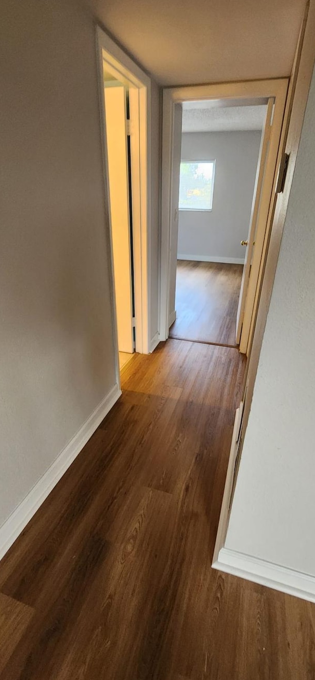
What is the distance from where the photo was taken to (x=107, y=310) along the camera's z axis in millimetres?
1947

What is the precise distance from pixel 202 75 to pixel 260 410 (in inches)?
87.1

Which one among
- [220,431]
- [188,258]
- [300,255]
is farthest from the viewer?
[188,258]

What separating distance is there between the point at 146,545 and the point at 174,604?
233mm

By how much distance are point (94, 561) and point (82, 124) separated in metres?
1.90

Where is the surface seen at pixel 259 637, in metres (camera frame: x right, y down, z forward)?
(0.35, 1.01, 1.07)

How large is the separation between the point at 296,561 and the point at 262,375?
2.59 feet

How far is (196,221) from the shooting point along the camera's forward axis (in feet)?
20.6

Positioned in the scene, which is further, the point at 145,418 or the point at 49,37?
the point at 145,418

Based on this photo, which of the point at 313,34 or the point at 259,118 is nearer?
the point at 313,34

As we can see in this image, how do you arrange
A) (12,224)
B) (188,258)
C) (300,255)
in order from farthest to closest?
(188,258) > (12,224) > (300,255)

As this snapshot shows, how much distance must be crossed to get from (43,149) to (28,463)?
131 centimetres

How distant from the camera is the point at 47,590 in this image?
119cm

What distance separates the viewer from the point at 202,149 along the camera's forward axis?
18.7 ft

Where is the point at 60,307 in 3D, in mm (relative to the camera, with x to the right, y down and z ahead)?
(-453, -154, 1444)

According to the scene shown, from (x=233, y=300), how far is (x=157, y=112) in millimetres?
2586

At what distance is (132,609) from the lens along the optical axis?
3.74ft

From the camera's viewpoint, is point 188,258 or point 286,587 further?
point 188,258

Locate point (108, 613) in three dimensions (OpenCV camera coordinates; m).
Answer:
(-0.17, 0.97, 1.12)

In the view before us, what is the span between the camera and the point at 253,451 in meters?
0.97

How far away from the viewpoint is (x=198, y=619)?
1.11m

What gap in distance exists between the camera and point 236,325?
3.41 meters

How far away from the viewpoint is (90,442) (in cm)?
188
